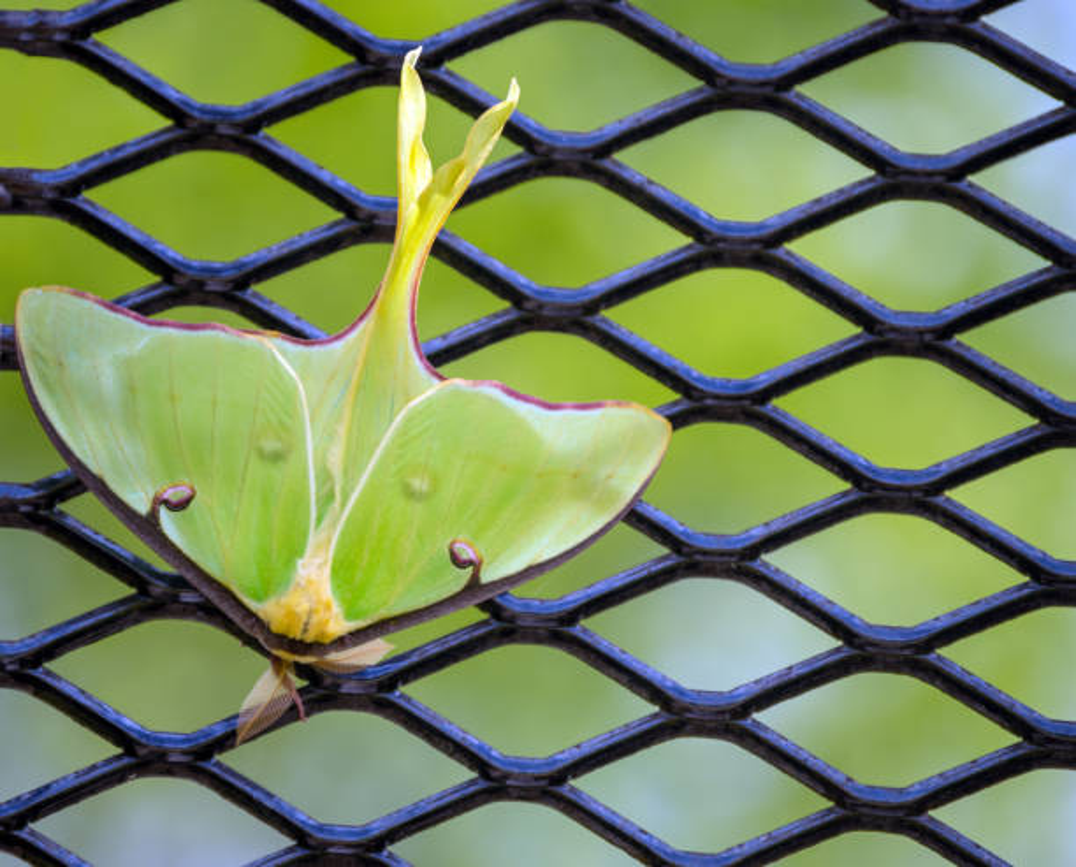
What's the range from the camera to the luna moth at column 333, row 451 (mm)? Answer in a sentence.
The distance between the lens and the luna moth at column 333, row 451 is 315 mm.
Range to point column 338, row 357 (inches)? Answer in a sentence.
From the lens, point column 338, row 357 is about 12.3 in away.
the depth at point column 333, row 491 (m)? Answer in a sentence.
The distance between the lens and point column 333, row 491 is 0.315 m.
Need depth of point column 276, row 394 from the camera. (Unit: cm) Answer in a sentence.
From the lens, point column 276, row 394 is about 30.9 cm away.
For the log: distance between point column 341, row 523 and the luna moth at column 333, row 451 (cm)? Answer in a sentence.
As the crow flies, point column 341, row 523 to the luna moth at column 333, row 451 is 1.1 cm.
